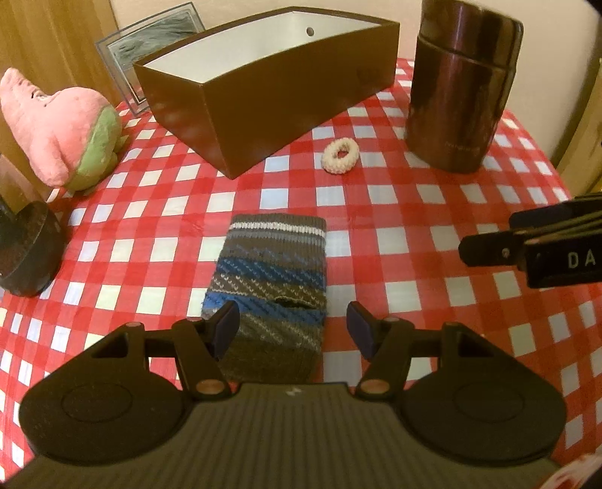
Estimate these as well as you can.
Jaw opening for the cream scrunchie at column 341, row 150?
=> 40 mm
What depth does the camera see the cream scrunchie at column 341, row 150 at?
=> 306 mm
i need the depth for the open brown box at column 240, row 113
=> 249 mm
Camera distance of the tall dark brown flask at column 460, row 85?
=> 200 mm
